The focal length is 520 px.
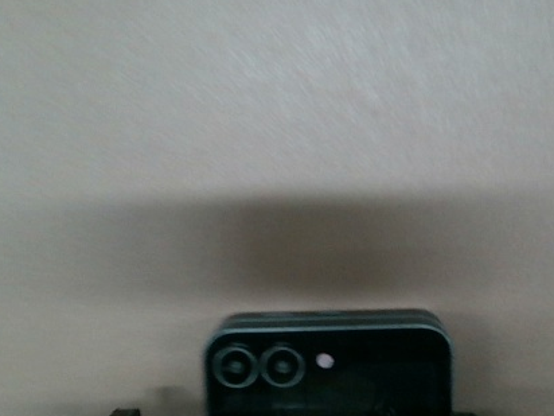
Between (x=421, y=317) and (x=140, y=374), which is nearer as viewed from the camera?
(x=421, y=317)

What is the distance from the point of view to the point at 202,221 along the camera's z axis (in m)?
0.15

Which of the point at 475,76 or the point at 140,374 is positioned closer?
the point at 475,76

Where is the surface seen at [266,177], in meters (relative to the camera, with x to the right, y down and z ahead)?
(-0.003, -0.009, 0.151)

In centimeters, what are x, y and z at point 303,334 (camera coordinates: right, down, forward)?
(0.7, 3.3, 13.3)

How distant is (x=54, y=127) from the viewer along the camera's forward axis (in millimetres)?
156

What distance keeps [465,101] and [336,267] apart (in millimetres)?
59

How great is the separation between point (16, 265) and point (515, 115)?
0.499 ft

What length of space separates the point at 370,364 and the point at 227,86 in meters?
0.09

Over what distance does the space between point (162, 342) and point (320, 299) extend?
0.164 feet

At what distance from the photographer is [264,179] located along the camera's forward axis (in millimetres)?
151

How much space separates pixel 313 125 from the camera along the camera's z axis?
5.81 inches

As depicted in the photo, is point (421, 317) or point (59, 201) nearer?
point (421, 317)

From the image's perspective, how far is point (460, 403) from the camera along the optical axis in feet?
0.50

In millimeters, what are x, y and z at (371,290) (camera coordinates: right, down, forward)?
(28, 24, 151)

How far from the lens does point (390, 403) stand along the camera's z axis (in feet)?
0.43

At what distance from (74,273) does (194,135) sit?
55 mm

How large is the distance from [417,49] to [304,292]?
76mm

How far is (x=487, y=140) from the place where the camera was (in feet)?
0.47

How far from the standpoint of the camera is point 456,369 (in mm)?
151

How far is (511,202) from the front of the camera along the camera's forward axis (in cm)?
14.3
